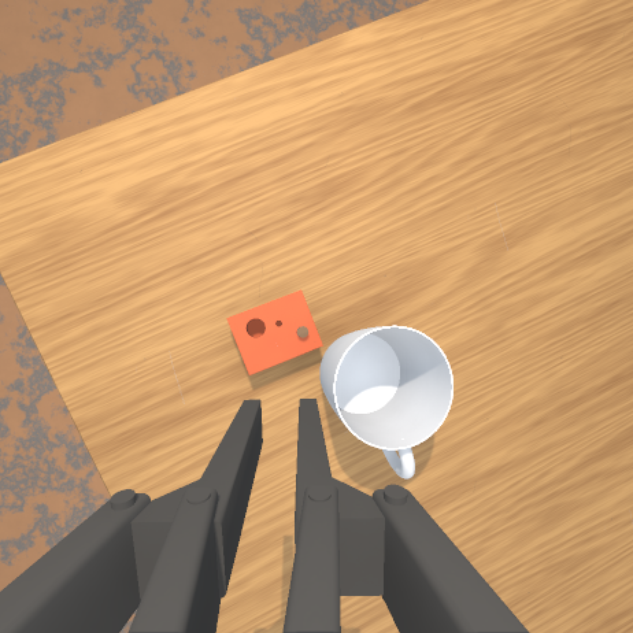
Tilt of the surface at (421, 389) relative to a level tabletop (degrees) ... 88
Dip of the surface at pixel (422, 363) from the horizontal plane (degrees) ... 88
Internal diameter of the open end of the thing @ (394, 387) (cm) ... 8
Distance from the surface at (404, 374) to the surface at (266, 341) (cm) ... 13
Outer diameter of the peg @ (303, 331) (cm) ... 1
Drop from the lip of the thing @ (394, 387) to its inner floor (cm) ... 9
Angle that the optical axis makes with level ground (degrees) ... 81
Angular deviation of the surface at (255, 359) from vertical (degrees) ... 90
